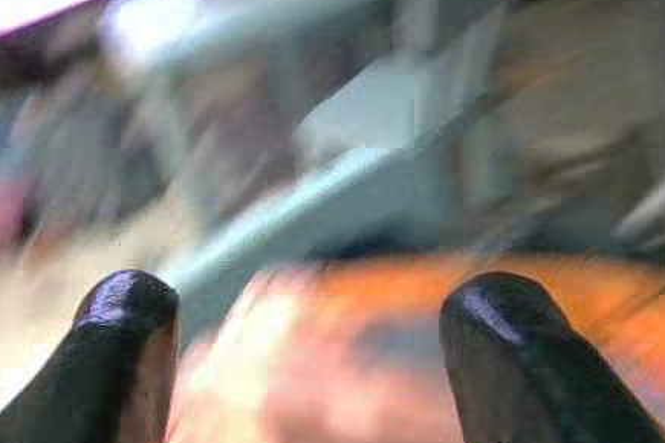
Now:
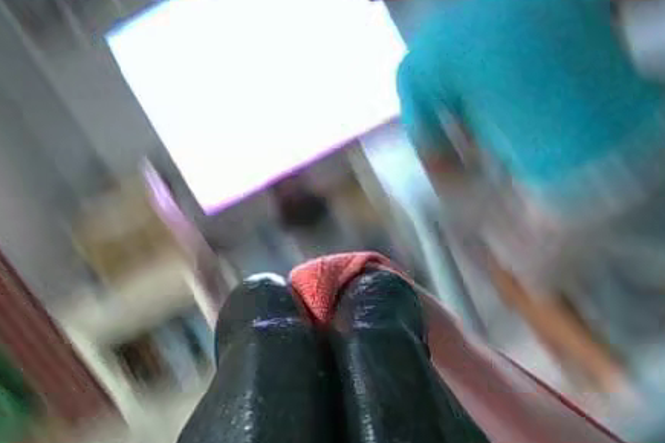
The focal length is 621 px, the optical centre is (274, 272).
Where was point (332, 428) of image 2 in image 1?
on the gripper
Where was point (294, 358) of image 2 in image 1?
on the gripper
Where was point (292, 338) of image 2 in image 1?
on the gripper
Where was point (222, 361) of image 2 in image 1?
on the gripper
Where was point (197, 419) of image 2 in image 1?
on the gripper
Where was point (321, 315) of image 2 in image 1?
on the gripper
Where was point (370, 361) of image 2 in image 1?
on the gripper
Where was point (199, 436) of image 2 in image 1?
on the gripper
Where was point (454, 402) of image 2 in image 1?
on the gripper
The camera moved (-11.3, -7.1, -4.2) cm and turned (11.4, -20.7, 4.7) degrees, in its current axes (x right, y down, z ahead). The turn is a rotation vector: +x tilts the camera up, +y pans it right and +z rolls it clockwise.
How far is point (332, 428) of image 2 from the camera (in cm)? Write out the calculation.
Same point in image 1: it moves with the camera, so can't triangulate
Depth ≈ 6.7 cm
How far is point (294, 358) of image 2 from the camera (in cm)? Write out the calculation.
Same point in image 1: it moves with the camera, so can't triangulate
Depth ≈ 7.2 cm
